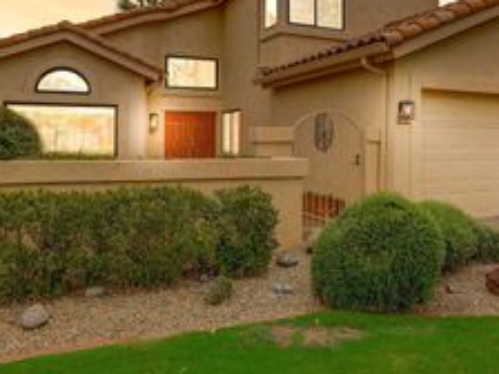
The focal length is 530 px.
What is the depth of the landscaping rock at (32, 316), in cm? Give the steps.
Opposite edges: (19, 316), (51, 316)
Physical span ≈ 32.3 cm
Apparent span = 51 - 19 = 32 px
Depth = focal length · physical span / apparent span = 530 · 32.3 / 32 = 535.0 cm
